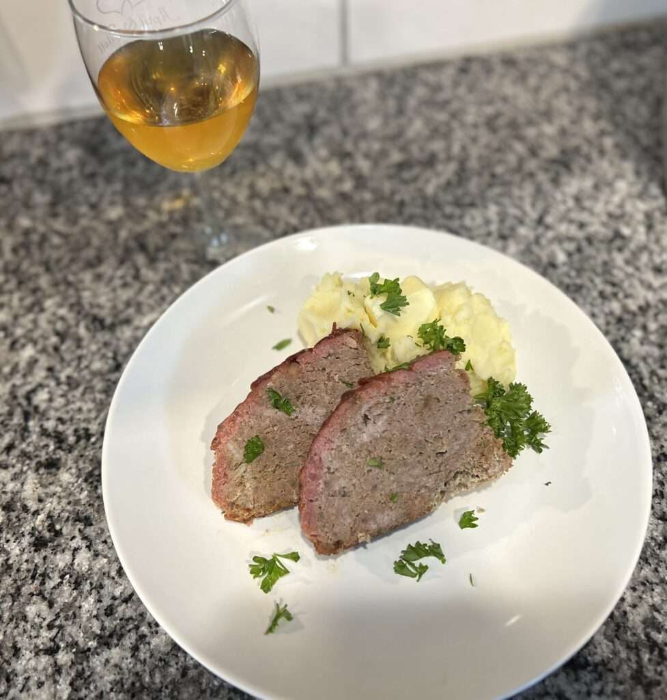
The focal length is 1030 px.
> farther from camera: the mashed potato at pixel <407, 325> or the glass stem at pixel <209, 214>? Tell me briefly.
The glass stem, I'd say.
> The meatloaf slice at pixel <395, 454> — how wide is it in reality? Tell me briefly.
Probably around 63 millimeters.
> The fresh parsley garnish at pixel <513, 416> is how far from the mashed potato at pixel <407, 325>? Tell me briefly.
Estimated: 64 millimeters.
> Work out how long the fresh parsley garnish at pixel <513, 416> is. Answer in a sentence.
I make the fresh parsley garnish at pixel <513, 416> about 39 millimeters.
